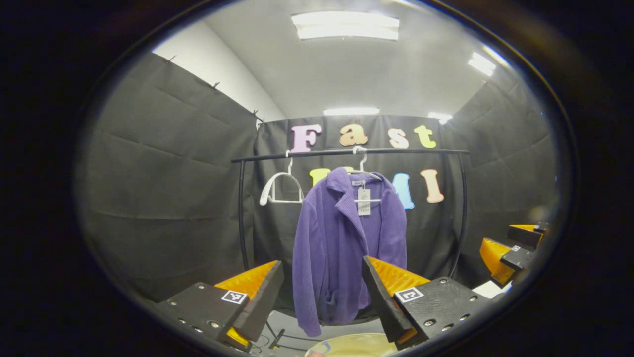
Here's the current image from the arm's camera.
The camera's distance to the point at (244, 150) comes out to 1.369 metres.
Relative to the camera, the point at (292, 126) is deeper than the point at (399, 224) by 0.992 metres.
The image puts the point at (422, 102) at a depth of 2.046 metres.
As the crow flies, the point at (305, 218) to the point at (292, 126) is 1.367 metres.
